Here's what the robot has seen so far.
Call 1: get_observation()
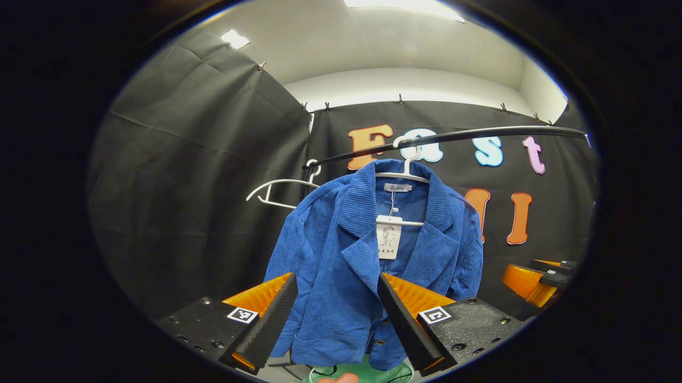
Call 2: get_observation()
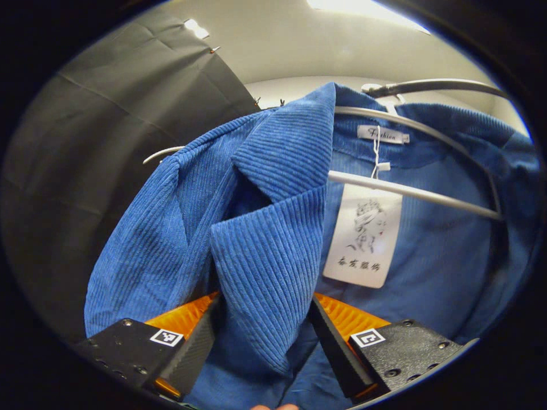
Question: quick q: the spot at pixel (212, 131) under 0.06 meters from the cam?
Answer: no

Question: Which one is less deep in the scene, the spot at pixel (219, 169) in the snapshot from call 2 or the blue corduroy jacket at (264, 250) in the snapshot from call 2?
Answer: blue corduroy jacket at (264, 250) in the snapshot from call 2

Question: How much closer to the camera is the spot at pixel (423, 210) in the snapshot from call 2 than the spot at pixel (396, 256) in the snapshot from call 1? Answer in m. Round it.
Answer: 0.18

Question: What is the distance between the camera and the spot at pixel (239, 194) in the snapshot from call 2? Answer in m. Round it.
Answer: 0.12

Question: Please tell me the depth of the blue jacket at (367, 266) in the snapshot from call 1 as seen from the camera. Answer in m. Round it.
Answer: 0.25

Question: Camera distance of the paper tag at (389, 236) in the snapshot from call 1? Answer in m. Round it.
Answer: 0.29

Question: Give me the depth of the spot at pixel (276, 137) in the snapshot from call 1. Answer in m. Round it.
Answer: 0.91

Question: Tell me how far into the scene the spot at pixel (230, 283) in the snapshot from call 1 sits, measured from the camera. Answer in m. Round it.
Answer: 0.56

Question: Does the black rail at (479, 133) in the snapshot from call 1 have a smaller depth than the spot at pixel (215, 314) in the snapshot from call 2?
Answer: no

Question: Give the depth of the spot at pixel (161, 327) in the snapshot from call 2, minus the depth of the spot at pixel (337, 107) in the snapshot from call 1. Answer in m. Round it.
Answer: -1.09

